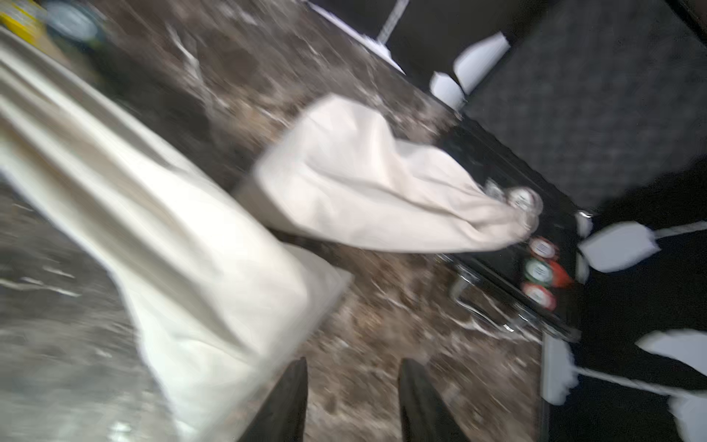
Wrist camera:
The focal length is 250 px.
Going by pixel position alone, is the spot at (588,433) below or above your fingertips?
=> The spot at (588,433) appears below the fingertips in the photo.
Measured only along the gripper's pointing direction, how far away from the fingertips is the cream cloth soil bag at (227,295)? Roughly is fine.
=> The fingertips would draw even with the cream cloth soil bag at (227,295) after a forward move of 7 centimeters.
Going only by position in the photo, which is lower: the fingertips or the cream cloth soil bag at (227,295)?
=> The fingertips are lower in the photo.
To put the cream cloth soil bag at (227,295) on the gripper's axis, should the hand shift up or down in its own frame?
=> In the end effector's frame, pointing straight at the cream cloth soil bag at (227,295) requires the gripper to move down.
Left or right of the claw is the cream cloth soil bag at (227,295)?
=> Aligning the TCP with the cream cloth soil bag at (227,295) requires a shift to the left.
